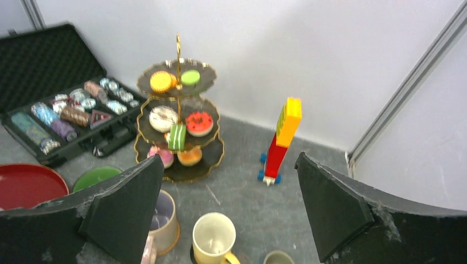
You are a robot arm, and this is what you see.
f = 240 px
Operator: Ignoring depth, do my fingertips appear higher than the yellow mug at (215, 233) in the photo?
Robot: Yes.
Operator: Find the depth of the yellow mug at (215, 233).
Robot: 0.494 m from the camera.
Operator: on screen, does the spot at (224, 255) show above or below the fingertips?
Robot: In the image, the spot at (224, 255) is below the fingertips.
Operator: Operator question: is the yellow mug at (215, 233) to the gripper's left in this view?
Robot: Yes.
